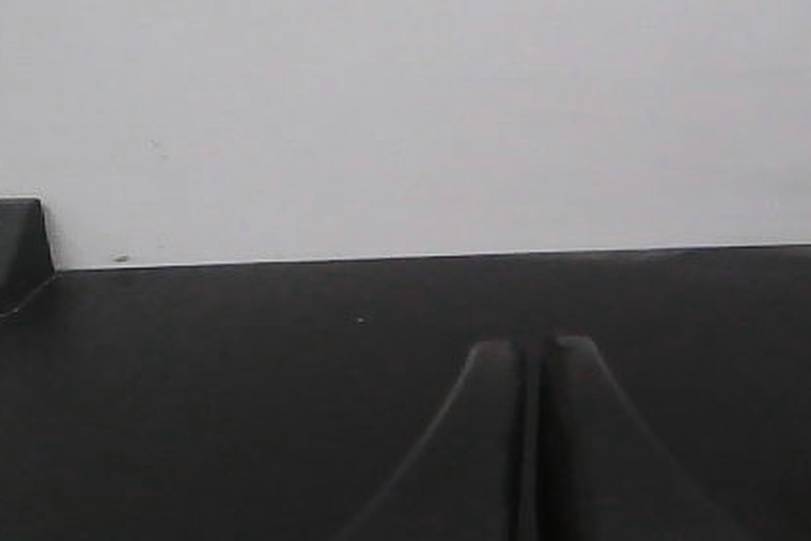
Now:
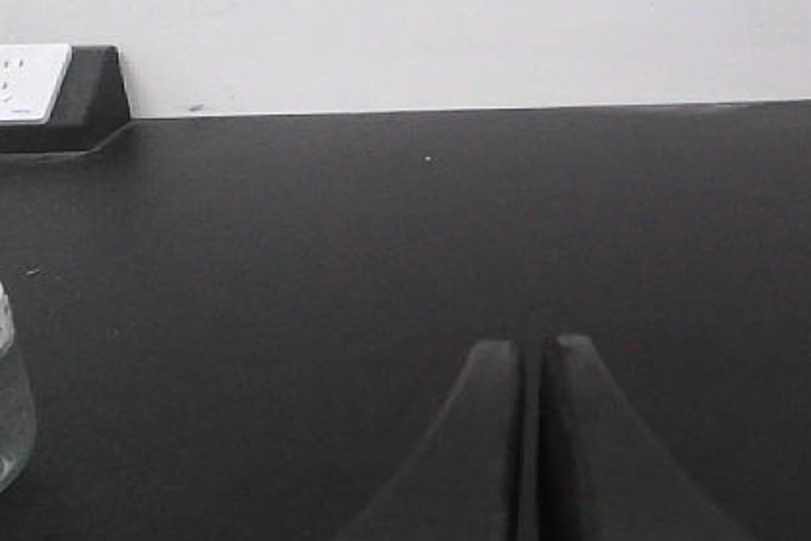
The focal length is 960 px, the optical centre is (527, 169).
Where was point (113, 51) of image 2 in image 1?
[36, 204]
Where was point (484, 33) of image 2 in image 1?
[419, 183]
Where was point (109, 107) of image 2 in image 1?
[32, 263]
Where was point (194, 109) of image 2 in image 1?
[120, 260]
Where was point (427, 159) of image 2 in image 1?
[361, 322]
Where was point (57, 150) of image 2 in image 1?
out of view
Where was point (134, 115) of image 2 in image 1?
[57, 268]
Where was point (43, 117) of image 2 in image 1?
out of view
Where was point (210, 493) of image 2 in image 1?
out of view
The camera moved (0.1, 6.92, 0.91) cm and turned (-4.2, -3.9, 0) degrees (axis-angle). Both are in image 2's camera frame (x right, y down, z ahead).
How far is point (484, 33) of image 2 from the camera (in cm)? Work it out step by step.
In image 1: (419, 183)
Lens distortion: small
With the camera's turn undone = (419, 183) rotated by (4.2, 3.9, 0) degrees = (485, 113)
Parallax in y = 113 - 33 = 80 px
Pixels from centre = 113 - 169 = -56 px
Depth = (focal length * move down - pixels from centre * move ahead) / parallax = (960 * 6.92 - (-56) * 0.91) / 80 = (6643.2 - (-50.96)) / 80 = 6694.16 / 80 = 83.7 cm
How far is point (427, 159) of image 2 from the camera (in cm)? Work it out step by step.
In image 1: (361, 322)
Lens distortion: small
With the camera's turn undone = (361, 322) rotated by (4.2, 3.9, 0) degrees = (429, 249)
Parallax in y = 249 - 159 = 90 px
Pixels from centre = 249 - 169 = 80 px
Depth = (focal length * move down - pixels from centre * move ahead) / parallax = (960 * 6.92 - 80 * 0.91) / 90 = (6643.2 - 72.8) / 90 = 6570.4 / 90 = 73.0 cm
